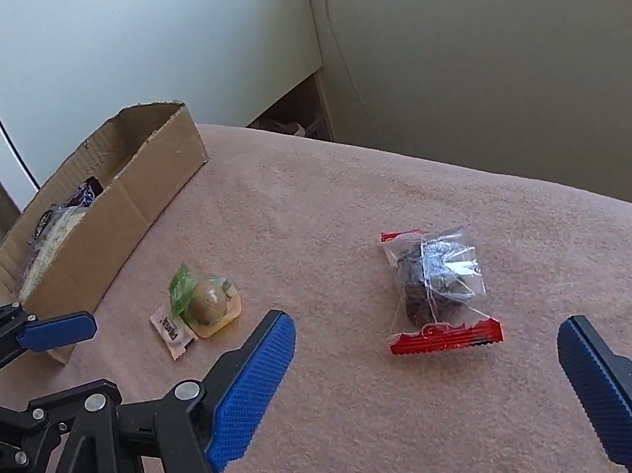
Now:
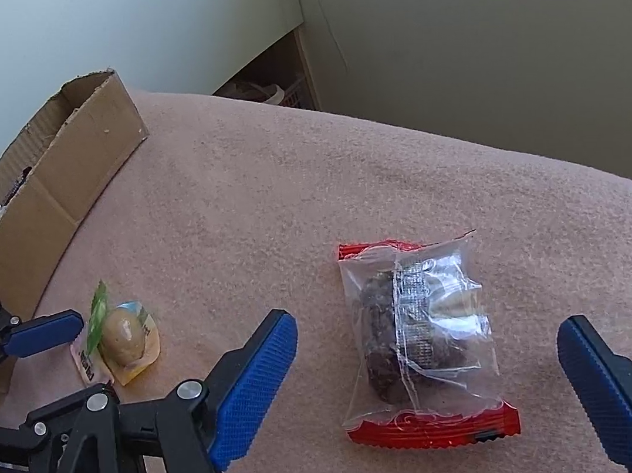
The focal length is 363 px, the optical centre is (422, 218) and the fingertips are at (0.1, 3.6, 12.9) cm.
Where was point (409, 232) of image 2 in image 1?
[427, 226]
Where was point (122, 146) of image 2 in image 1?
[188, 166]
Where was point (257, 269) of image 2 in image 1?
[320, 252]
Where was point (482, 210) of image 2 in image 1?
[476, 212]
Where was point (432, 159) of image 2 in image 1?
[442, 180]
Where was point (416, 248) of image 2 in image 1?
[433, 233]
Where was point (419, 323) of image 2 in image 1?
[438, 267]
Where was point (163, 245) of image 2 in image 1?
[239, 238]
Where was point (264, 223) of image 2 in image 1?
[323, 222]
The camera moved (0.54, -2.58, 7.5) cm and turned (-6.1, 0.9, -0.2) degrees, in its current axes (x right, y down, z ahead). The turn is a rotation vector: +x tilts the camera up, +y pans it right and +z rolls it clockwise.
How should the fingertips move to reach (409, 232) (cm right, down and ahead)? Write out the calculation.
In image 1: (427, 226)
Lens distortion: small
With the camera's turn undone = (427, 226) rotated by (6.1, -0.9, 0.2) degrees = (421, 187)
Parallax in y = 187 - 232 = -45 px
Pixels from centre = 187 - 218 = -31 px
Depth = (focal length * move down - pixels from centre * move ahead) / parallax = (363 * (-2.58) - (-31) * 7.5) / (-45) = (-936.54 - (-232.5)) / (-45) = -704.04 / (-45) = 15.6 cm
Right of the camera = (x - centre x) * depth / focal length = (409 - 422) * 15.6 / 363 = -0.6 cm
Down from the camera = (y - centre y) * depth / focal length = (232 - 218) * 15.6 / 363 = 0.6 cm
From the fingertips = (right, down, depth) - fingertips = (-0.6, 0.6, 15.6) - (0.1, 3.6, 12.9) = (-0.7, -3.0, 2.7) cm
If I closed now, would that point be between the fingertips? no
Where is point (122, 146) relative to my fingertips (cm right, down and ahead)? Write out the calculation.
In image 1: (188, 166)
Lens distortion: too large to triangulate
Estimated depth: about 20.3 cm
Right of the camera: about -23.0 cm
Down from the camera: about -5.5 cm
From the fingertips = (right, down, depth) - fingertips = (-23.0, -5.5, 20.3) - (0.1, 3.6, 12.9) = (-23.1, -9.1, 7.4) cm
If I closed now, would that point be between the fingertips? no
